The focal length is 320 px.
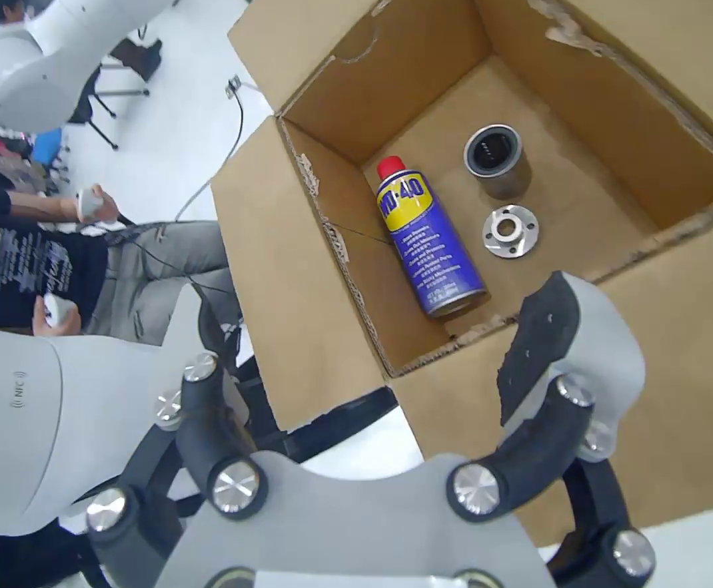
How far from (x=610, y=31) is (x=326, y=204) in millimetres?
245

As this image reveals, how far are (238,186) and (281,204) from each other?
7.8 cm

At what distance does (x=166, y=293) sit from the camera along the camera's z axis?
0.885 m

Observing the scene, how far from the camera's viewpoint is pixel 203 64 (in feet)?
6.345

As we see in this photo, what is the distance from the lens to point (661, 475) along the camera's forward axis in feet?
0.477

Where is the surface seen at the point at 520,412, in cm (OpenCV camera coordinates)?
(4.0, 2.9, 7.7)

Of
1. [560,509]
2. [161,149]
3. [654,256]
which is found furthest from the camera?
[161,149]

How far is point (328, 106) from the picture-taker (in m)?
0.344

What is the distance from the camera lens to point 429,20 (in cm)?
28.9

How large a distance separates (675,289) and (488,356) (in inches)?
4.01

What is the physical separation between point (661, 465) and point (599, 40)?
239 millimetres

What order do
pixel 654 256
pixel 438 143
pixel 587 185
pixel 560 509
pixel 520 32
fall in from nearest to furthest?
pixel 654 256
pixel 560 509
pixel 520 32
pixel 587 185
pixel 438 143

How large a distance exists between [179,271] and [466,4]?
3.022 ft

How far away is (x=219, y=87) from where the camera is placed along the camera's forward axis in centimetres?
179.9

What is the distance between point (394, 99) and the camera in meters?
0.365

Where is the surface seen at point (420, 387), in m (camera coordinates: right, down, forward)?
(0.043, 0.064, 0.220)

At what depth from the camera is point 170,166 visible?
1.984 metres

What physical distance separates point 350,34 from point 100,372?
1.552 feet

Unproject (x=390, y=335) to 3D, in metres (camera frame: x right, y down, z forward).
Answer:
(0.026, 0.034, 0.259)

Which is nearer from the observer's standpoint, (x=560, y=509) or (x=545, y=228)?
(x=560, y=509)

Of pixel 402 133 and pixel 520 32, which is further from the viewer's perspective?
pixel 402 133

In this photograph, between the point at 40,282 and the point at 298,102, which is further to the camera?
the point at 40,282

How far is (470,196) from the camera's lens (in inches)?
14.10
